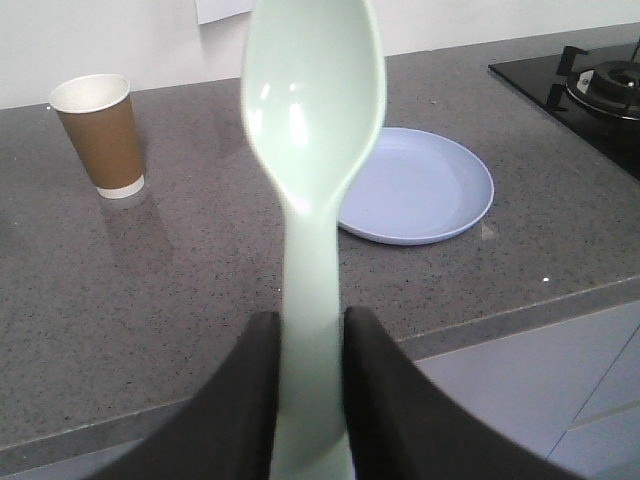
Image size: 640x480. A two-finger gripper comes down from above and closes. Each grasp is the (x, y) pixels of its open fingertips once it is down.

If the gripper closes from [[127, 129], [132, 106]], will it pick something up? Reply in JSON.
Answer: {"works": false, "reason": "finger_hits_object"}

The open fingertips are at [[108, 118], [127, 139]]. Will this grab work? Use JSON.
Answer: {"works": true}

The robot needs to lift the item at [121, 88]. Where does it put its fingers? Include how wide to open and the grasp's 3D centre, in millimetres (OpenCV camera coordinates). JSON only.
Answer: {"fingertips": [[53, 116], [134, 99]], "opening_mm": 90, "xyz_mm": [-249, -134, 581]}

